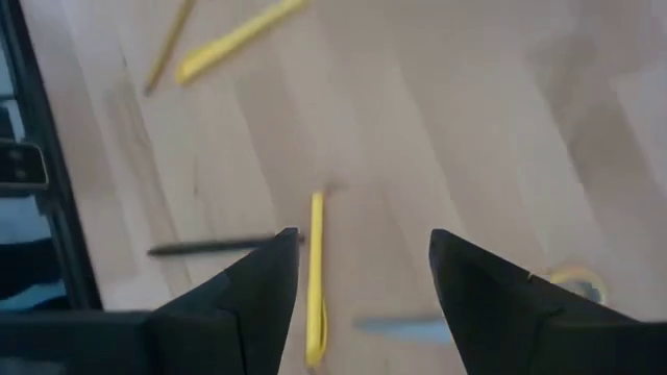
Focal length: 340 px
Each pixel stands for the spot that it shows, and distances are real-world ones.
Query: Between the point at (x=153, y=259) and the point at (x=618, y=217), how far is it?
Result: 380 mm
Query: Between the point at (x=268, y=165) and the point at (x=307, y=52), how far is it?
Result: 104 mm
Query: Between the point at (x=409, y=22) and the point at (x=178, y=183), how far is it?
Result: 245 mm
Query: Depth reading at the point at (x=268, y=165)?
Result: 291 mm
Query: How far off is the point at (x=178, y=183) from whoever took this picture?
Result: 304 mm
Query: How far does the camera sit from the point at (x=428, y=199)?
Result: 268 mm
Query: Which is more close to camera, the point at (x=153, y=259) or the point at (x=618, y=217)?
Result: the point at (x=618, y=217)
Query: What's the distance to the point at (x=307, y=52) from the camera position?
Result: 292 mm
